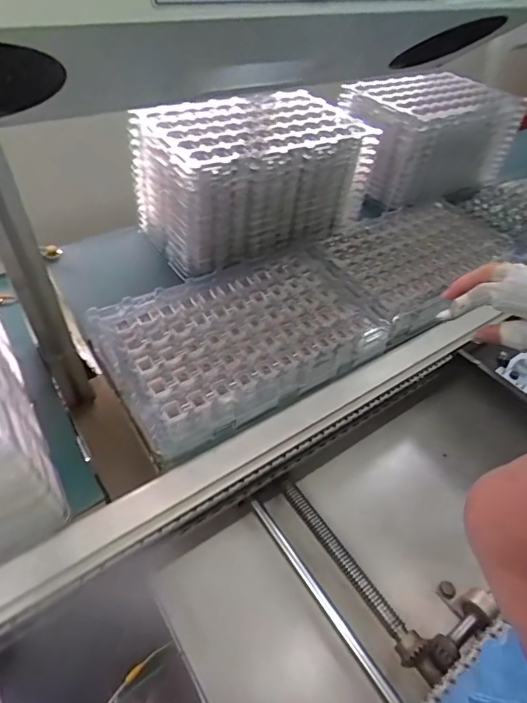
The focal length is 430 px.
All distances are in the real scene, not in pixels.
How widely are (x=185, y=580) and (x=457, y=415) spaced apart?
42.2cm

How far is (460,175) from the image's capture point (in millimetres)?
901

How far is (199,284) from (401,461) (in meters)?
0.384

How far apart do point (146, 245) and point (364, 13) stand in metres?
0.477

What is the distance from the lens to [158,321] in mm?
533

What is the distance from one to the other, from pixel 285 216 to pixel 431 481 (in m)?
0.449

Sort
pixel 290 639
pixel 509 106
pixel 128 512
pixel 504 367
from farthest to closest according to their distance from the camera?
pixel 509 106
pixel 504 367
pixel 290 639
pixel 128 512

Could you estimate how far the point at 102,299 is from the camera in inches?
26.29

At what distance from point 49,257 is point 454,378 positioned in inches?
24.93

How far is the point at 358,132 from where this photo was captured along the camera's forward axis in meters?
0.658

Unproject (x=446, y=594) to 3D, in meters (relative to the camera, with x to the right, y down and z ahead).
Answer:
(0.204, 0.272, 0.477)

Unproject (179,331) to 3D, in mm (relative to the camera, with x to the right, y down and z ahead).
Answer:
(-105, -25, 536)

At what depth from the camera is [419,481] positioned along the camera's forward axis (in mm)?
603

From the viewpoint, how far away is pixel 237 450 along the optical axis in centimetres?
46.9

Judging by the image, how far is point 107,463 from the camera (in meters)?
0.622

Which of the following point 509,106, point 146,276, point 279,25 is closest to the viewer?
point 279,25

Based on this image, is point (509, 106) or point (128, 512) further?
point (509, 106)

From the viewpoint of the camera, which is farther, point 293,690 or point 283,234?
point 283,234

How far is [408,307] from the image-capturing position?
60.6 cm

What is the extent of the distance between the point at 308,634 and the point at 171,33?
1.835 ft

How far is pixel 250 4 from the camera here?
26.4 centimetres

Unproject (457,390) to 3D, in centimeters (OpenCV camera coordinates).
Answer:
(27.6, 5.5, 60.8)

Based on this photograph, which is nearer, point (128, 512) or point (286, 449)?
point (128, 512)
